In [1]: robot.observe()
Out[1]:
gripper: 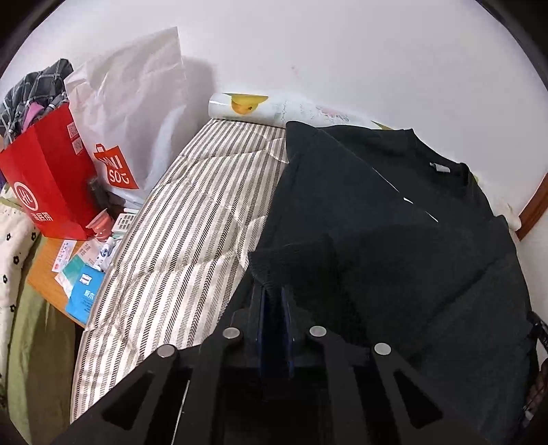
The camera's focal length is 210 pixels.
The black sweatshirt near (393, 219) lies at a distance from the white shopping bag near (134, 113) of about 358 millimeters.
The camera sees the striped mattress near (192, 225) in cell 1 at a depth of 170 millimeters.
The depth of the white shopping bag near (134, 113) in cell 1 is 221 millimeters.
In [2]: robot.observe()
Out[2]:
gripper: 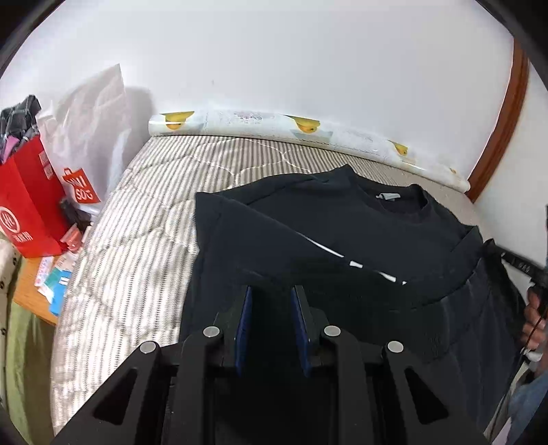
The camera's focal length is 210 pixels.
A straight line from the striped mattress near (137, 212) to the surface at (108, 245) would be 55 millimeters long.
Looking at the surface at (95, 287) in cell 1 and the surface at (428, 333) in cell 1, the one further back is the surface at (95, 287) in cell 1.
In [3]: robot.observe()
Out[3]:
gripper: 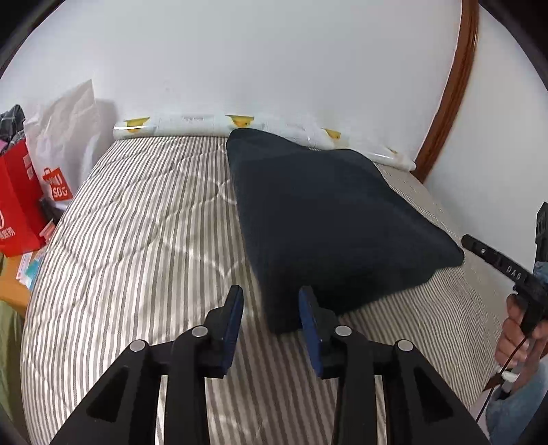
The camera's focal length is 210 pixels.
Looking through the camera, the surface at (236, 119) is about 415 millimeters away.
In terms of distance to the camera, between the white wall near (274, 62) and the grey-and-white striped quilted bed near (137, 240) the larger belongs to the white wall.
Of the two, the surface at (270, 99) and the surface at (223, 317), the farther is the surface at (270, 99).
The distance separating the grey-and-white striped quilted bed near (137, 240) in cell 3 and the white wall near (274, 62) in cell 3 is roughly 466 millimeters.
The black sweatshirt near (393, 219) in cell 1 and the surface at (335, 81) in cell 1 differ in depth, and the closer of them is the black sweatshirt near (393, 219) in cell 1.
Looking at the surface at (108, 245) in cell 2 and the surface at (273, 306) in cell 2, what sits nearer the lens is the surface at (273, 306) in cell 2.
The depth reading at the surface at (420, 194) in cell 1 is 221 millimeters.
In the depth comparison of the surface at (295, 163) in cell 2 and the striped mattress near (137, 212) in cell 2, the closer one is the striped mattress near (137, 212) in cell 2.
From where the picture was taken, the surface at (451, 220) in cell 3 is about 424 millimeters away.
